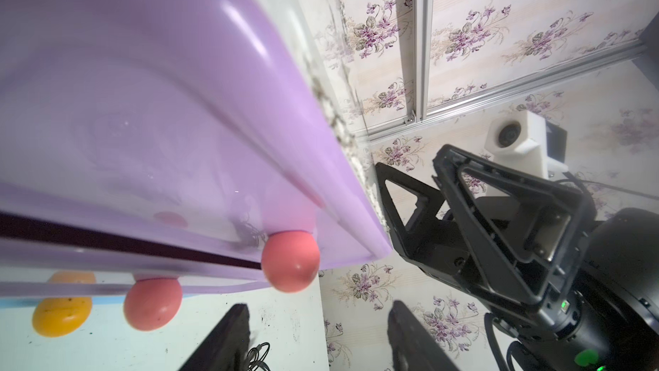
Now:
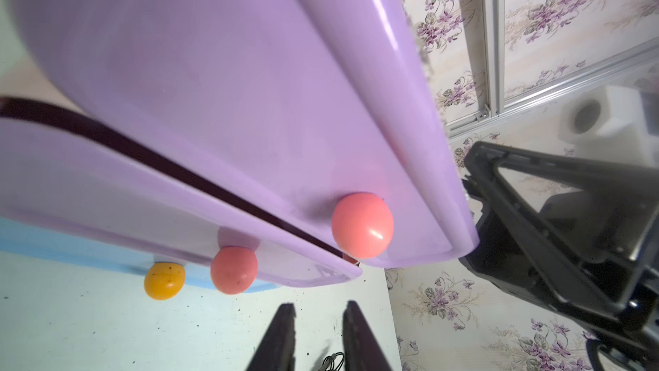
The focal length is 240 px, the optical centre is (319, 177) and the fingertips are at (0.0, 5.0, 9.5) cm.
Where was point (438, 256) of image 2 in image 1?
[360, 259]
